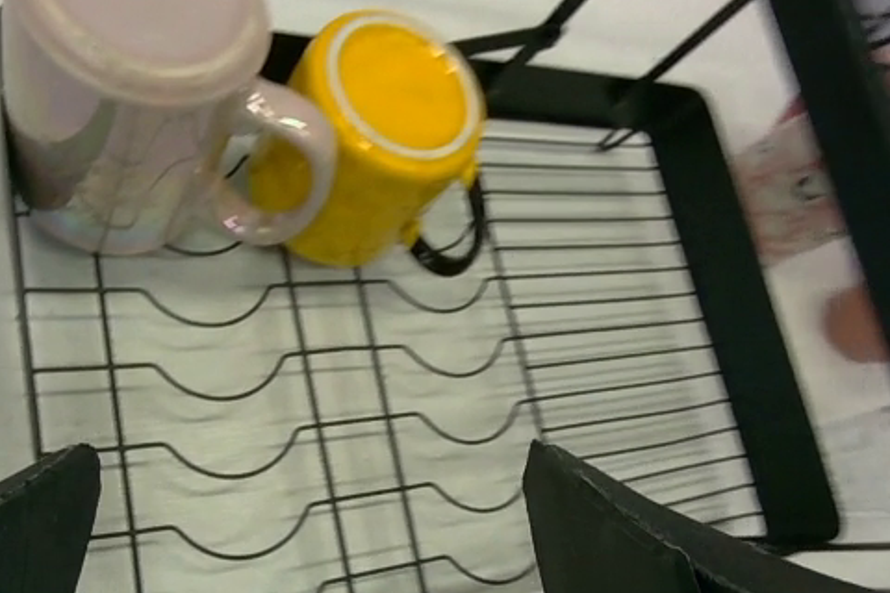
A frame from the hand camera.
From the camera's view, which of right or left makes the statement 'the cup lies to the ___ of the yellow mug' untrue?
right

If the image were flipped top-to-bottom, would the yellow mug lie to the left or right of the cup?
right

